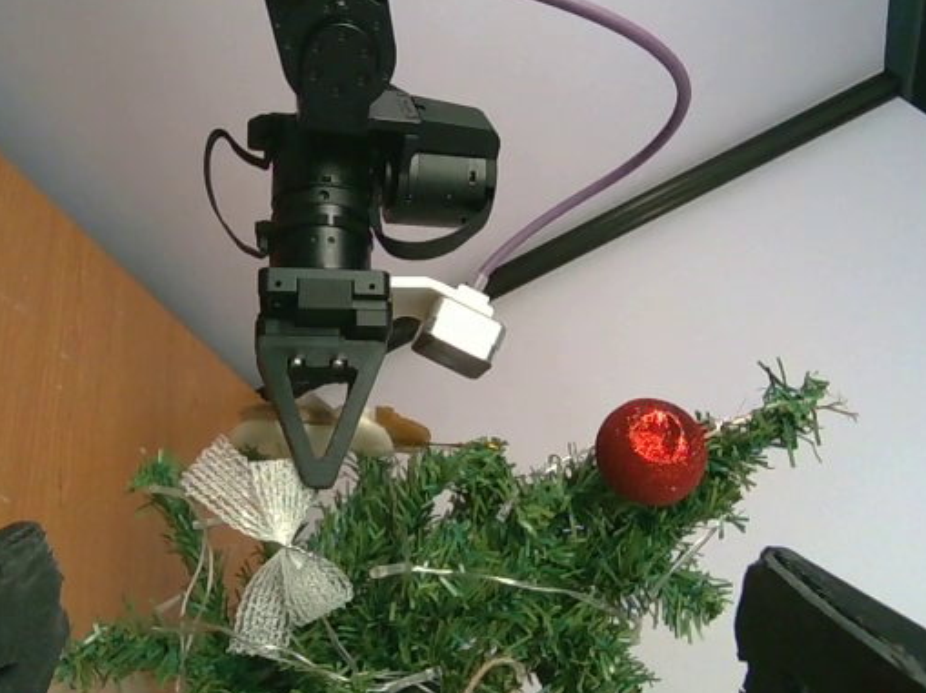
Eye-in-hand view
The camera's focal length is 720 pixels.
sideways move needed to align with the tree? Right: 64 mm.
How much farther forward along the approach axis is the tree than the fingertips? 174 mm.
